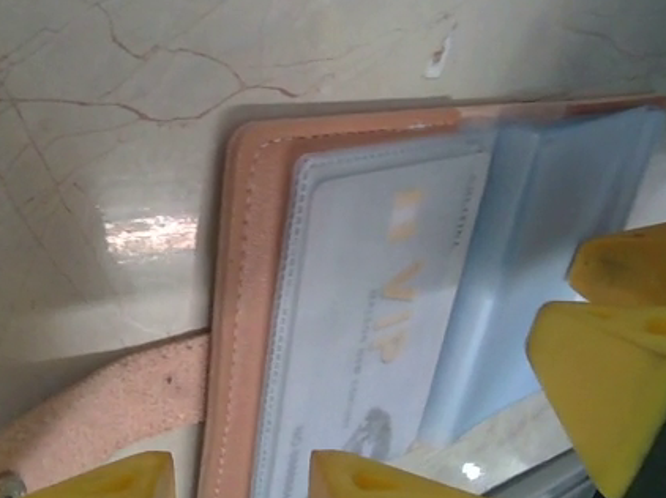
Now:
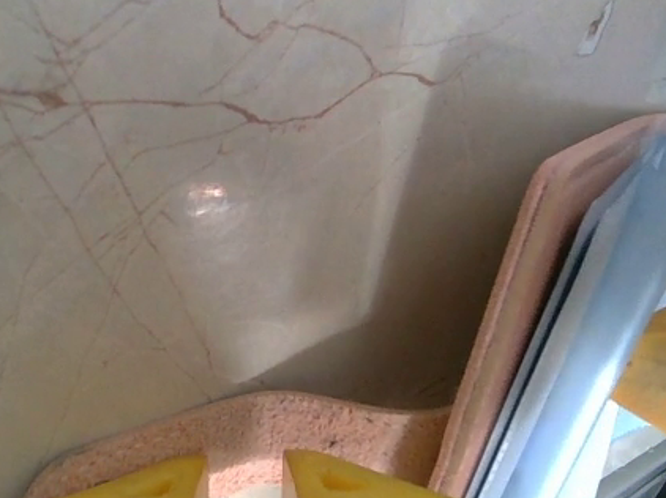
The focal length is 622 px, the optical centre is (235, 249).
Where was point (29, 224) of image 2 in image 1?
out of view
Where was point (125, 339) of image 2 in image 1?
[48, 283]
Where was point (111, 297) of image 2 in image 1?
[36, 247]
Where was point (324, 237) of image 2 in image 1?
[212, 213]
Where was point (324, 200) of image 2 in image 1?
[209, 183]
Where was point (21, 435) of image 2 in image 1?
out of view
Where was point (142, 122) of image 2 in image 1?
[56, 115]
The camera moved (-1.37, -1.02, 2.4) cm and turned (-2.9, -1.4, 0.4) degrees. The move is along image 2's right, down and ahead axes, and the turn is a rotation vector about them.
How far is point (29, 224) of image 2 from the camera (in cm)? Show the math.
Same point in image 1: out of view, so can't triangulate
Depth by eye ≈ 6.1 cm
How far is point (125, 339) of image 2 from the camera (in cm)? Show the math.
Same point in image 1: (48, 283)
Lens distortion: small
With the camera's turn undone = (48, 283) rotated by (2.9, 1.4, -0.4) degrees = (65, 253)
Parallax in y = 253 − 339 = -86 px
Pixels from centre = 253 − 249 = 4 px
Depth = (focal length × move down − pixels from centre × move ahead) / parallax = (622 × (-1.02) − 4 × 2.4) / (-86) = (-634.44 − 9.6) / (-86) = -644.04 / (-86) = 7.5 cm
